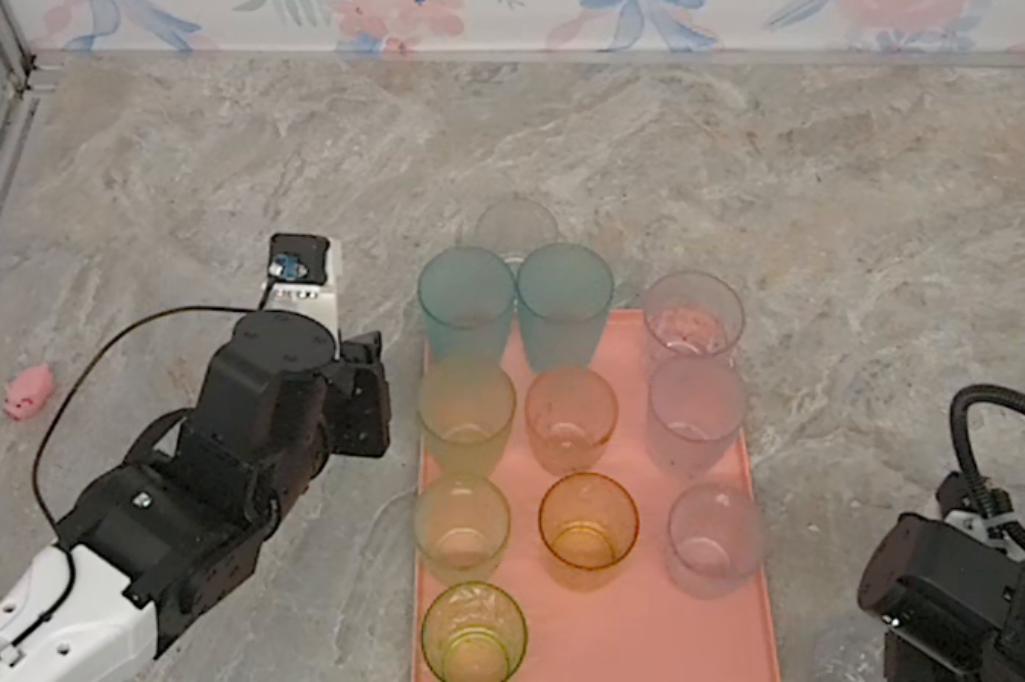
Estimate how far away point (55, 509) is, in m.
0.561
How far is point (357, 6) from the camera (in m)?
1.240
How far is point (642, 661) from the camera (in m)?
0.835
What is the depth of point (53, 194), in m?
1.129
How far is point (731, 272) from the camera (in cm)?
107.5
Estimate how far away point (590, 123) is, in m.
1.197
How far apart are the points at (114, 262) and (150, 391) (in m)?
0.147
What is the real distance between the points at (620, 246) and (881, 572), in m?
0.516
